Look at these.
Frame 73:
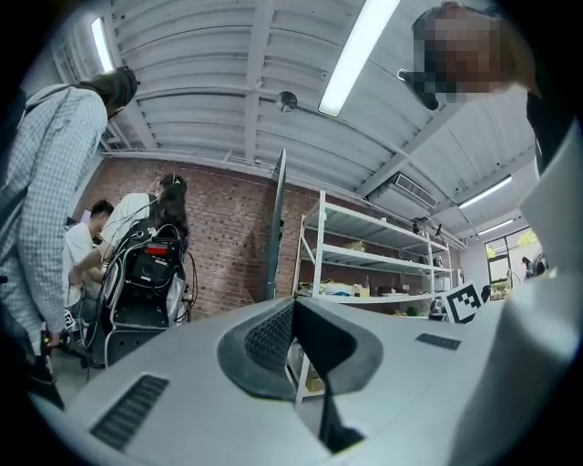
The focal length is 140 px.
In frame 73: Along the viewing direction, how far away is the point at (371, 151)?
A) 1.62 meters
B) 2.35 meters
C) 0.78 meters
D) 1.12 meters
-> A) 1.62 meters
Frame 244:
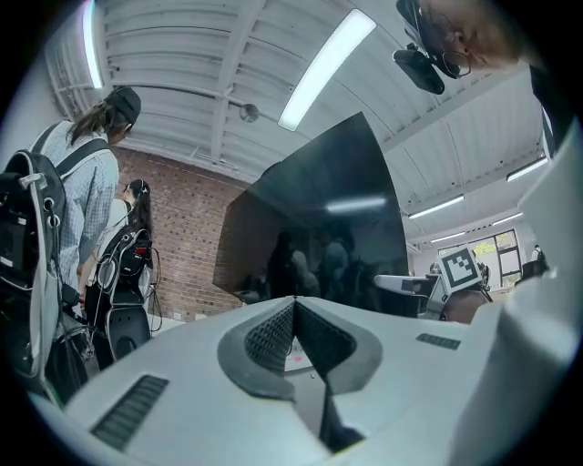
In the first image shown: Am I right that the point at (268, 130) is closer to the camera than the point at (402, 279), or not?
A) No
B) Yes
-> B) Yes
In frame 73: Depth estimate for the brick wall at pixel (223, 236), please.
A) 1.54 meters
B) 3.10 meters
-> A) 1.54 meters
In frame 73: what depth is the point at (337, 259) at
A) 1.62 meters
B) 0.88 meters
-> A) 1.62 meters
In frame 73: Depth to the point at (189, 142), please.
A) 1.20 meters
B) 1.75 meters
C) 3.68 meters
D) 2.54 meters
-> B) 1.75 meters
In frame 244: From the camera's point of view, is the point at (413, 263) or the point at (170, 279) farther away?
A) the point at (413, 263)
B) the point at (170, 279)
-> A) the point at (413, 263)
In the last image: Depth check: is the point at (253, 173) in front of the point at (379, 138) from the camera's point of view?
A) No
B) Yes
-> A) No
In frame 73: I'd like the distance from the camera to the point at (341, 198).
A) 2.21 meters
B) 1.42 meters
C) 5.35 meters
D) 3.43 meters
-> A) 2.21 meters
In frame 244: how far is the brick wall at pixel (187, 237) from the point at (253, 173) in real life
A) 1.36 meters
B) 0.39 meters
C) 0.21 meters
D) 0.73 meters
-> A) 1.36 meters
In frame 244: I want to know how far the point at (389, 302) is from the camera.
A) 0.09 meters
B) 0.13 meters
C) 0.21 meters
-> C) 0.21 meters
